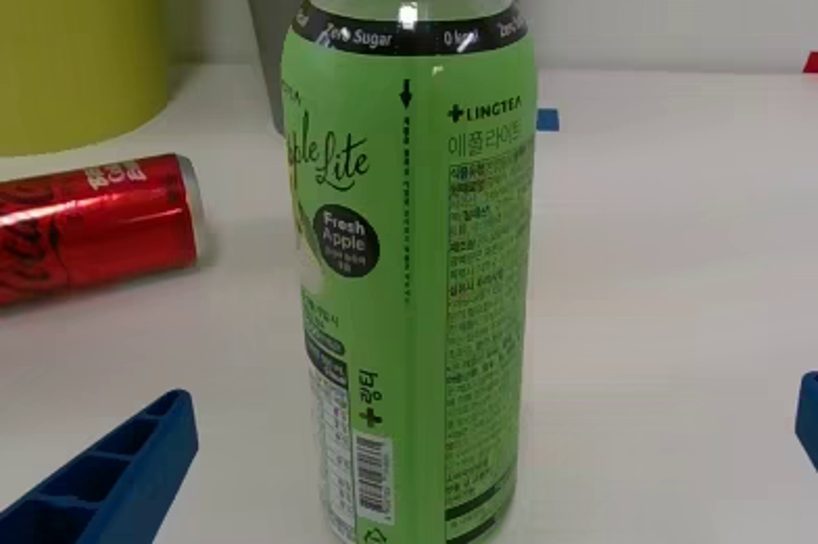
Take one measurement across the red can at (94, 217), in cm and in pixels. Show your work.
Physical size ~ 5.1 cm
Opposite edges: (86, 169), (105, 282)
Size in the image = sqrt((105 - 86)**2 + (282 - 169)**2) = 115 px
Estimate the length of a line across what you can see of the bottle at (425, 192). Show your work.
Physical size ~ 5.8 cm
Opposite edges: (293, 192), (531, 192)
Size in the image = 531 - 293 = 238 px
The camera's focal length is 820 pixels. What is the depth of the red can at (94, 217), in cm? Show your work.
Distance from the camera = focal length * physical size / size in the image = 820 * 5.1 / 115 = 36.4 cm
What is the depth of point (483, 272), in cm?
19.7
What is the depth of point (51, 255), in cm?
34.1
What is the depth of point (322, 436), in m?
0.230
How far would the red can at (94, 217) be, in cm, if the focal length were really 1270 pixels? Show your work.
Distance from the camera = focal length * physical size / size in the image = 1270 * 5.1 / 115 = 56.3 cm
